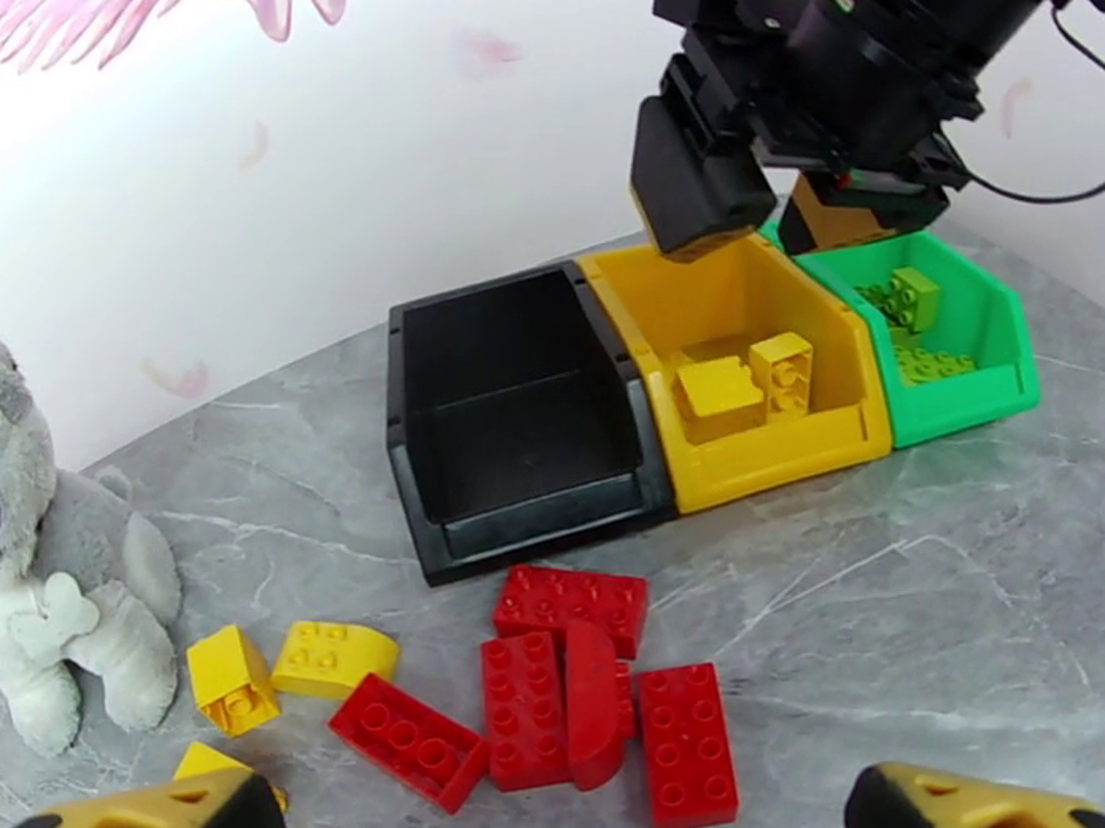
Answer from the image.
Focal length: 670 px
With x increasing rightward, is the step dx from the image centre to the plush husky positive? no
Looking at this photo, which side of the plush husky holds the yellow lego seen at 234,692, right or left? right
